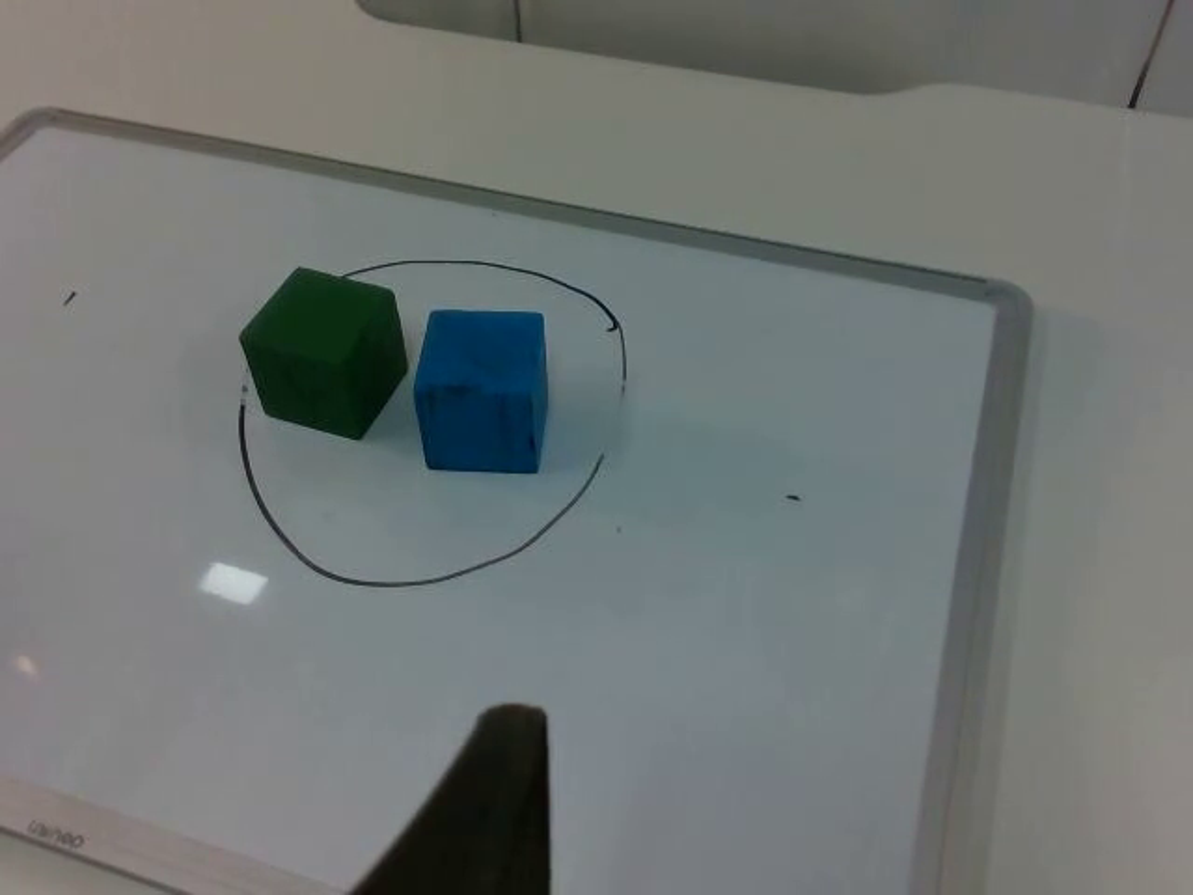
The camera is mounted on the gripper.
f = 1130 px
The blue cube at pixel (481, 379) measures 0.055 m across.
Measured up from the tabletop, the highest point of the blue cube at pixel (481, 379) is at 0.057 m.
